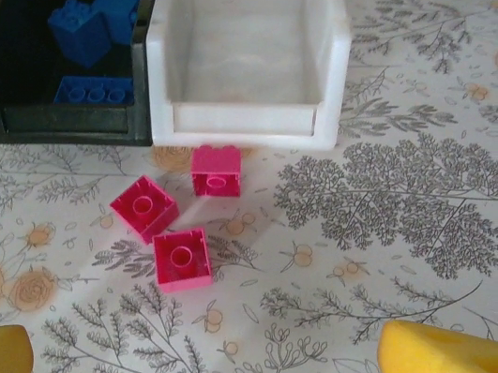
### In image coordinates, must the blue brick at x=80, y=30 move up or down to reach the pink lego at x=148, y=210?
down

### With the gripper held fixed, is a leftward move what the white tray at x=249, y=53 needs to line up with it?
yes

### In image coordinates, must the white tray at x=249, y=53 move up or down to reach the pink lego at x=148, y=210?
down

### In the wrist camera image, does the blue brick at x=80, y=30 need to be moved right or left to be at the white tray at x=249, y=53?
right

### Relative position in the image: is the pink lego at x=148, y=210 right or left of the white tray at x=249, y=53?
left

